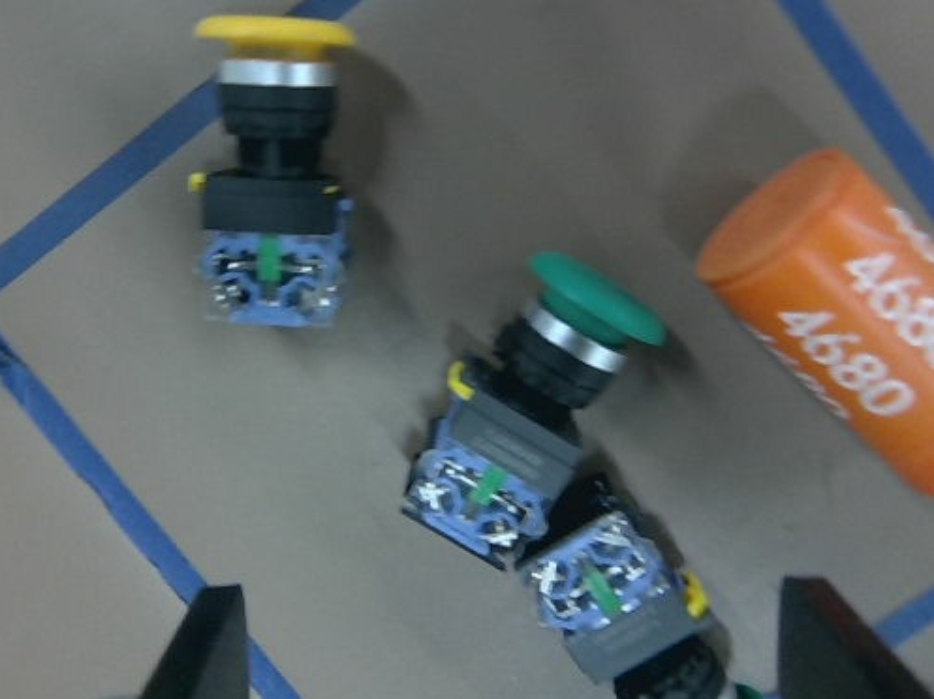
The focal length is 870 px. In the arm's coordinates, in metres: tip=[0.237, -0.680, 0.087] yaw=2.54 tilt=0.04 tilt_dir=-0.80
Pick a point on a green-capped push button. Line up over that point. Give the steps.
Green-capped push button: at (585, 299)
Spot straight below the gripper: (496, 486)
Offset right in the picture ≈ 0.022 m
Offset up in the picture ≈ 0.049 m
Picture right, in the arm's axes = (cos(yaw), sin(yaw)) = (cos(2.54), sin(2.54)) = (-0.824, 0.566)
Picture up, in the arm's axes = (-sin(yaw), cos(yaw)) = (-0.566, -0.824)
Move = offset right × picture right + offset up × picture up = 0.022 × (-0.824, 0.566) + 0.049 × (-0.566, -0.824) = (-0.046, -0.028) m
New position = tip + move = (0.237, -0.680) + (-0.046, -0.028) = (0.191, -0.708) m
Distance to move = √((-0.046)² + (-0.028)²) = 0.054 m
Lined up to begin with (within 0.02 m)? 0.054 ≥ 0.02, so no
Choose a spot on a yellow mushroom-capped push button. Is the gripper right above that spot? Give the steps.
Yellow mushroom-capped push button: at (250, 36)
Spot straight below the gripper: (496, 486)
Offset right in the picture ≈ -0.057 m
Offset up in the picture ≈ 0.113 m
Picture right, in the arm's axes = (cos(yaw), sin(yaw)) = (cos(2.54), sin(2.54)) = (-0.824, 0.566)
Picture up, in the arm's axes = (-sin(yaw), cos(yaw)) = (-0.566, -0.824)
Move = offset right × picture right + offset up × picture up = -0.057 × (-0.824, 0.566) + 0.113 × (-0.566, -0.824) = (-0.017, -0.125) m
New position = tip + move = (0.237, -0.680) + (-0.017, -0.125) = (0.220, -0.805) m
Distance to move = √((-0.017)² + (-0.125)²) = 0.126 m
Lined up (within 0.02 m)? 0.126 ≥ 0.02, so no
